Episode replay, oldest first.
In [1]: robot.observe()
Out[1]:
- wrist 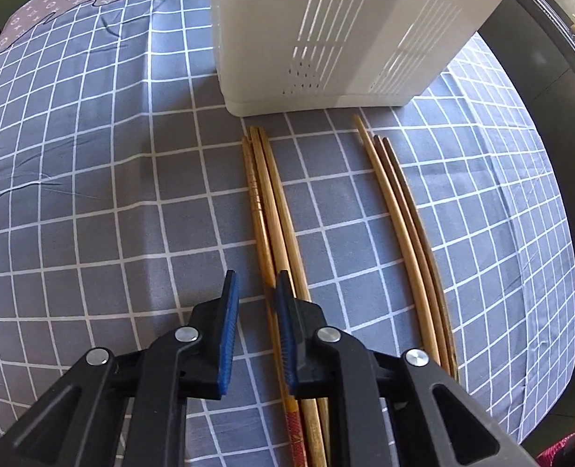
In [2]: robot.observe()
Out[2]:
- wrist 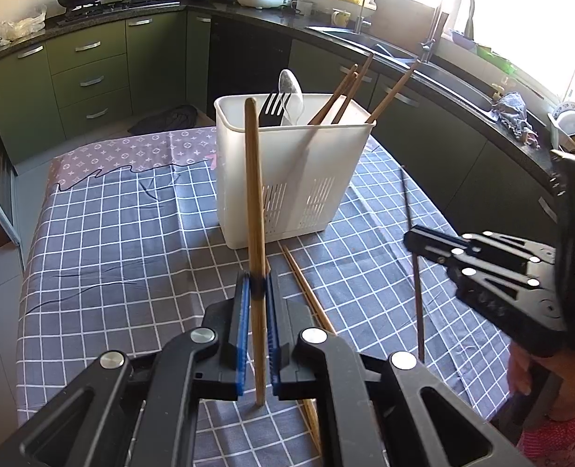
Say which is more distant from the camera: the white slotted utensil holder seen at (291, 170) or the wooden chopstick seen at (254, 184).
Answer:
The white slotted utensil holder
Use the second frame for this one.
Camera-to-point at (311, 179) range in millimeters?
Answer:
273 mm
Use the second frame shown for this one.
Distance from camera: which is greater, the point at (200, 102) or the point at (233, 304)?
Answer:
The point at (200, 102)
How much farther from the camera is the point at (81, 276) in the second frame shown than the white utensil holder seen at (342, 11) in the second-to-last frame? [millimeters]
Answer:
167 mm
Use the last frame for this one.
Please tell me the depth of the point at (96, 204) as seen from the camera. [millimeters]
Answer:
322 mm
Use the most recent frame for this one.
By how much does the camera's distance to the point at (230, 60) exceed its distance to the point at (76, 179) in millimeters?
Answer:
928 mm
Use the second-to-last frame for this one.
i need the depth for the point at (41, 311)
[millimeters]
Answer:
109 mm
